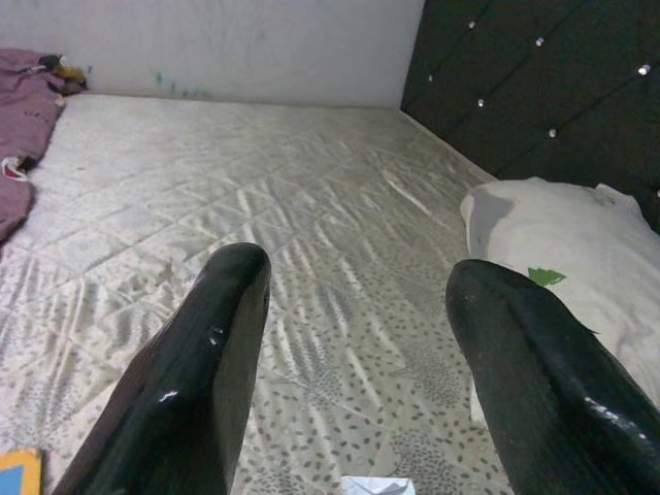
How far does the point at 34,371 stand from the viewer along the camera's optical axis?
48.1cm

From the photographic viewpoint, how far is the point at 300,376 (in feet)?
1.743

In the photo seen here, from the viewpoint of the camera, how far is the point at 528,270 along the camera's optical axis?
590 millimetres

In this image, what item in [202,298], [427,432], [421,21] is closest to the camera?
[202,298]

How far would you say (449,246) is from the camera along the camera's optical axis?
33.68 inches

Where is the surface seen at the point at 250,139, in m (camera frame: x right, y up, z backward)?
(-0.225, 0.301, -1.135)

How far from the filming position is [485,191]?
0.853m

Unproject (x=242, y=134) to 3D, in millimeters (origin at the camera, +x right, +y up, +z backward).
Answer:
(-249, 320, -1154)

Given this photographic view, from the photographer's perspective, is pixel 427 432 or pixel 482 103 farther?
pixel 482 103

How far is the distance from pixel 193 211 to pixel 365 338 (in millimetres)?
422

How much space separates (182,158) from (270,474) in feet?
2.505

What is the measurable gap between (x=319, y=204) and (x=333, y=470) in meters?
0.571

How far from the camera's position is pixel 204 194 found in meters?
0.862

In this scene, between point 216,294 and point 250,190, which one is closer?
point 216,294

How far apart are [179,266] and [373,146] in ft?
2.479

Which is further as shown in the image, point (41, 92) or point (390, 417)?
point (41, 92)

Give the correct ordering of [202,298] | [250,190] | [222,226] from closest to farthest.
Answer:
[202,298], [222,226], [250,190]

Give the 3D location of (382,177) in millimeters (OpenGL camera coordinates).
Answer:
(125, 185, -1068)

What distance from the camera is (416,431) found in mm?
494

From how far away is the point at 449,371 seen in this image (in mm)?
578

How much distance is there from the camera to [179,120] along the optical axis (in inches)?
46.05

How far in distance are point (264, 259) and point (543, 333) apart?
61mm

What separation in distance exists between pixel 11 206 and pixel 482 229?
2.697 feet
